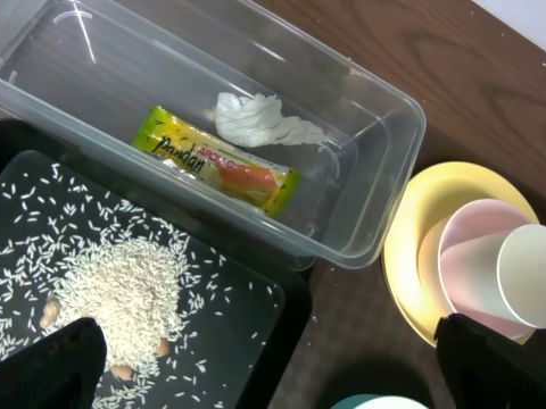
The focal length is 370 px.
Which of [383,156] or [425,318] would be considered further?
[425,318]

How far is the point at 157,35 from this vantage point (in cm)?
33.0

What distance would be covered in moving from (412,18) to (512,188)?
8.47 inches

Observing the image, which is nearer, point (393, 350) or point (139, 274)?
point (139, 274)

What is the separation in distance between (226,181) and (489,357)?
254mm

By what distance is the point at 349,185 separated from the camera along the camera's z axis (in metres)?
0.328

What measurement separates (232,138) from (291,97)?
0.069m

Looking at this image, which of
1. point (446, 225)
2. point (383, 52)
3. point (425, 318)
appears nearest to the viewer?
point (446, 225)

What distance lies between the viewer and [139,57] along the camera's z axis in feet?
1.066

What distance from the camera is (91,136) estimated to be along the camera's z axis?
20.6 cm

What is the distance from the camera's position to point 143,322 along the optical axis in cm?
28.4

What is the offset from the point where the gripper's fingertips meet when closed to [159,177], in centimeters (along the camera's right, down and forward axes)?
(-6.7, -5.0, 13.1)

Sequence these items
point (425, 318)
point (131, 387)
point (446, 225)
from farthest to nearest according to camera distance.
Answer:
point (425, 318), point (446, 225), point (131, 387)

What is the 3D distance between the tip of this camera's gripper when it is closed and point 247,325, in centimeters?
22.0

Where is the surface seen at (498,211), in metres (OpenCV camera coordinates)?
(0.204, 0.007, 0.334)

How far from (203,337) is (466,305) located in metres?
0.220

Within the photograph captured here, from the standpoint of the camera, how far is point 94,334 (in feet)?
0.299

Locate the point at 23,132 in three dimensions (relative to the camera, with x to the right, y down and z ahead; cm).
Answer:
(-18.8, -5.5, 27.4)

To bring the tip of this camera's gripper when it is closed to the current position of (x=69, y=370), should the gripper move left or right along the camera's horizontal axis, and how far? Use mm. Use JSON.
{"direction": "left", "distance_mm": 42}

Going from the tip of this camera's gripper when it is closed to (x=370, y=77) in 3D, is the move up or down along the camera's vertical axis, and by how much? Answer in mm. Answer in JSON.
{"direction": "up", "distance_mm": 123}

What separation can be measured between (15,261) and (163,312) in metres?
0.116

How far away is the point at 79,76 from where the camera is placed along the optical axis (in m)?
0.309

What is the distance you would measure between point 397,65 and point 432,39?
63 mm

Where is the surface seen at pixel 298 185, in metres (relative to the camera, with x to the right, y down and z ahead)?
(0.023, -0.017, 0.335)

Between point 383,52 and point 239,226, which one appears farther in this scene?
point 383,52

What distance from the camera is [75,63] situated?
1.018 feet

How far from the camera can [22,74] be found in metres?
0.297
